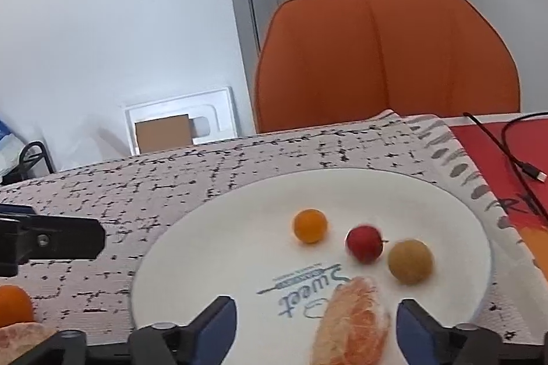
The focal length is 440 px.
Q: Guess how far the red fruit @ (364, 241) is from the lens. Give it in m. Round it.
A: 0.27 m
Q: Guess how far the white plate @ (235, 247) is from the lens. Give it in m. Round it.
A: 0.30 m
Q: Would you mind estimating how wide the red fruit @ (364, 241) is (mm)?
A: 24 mm
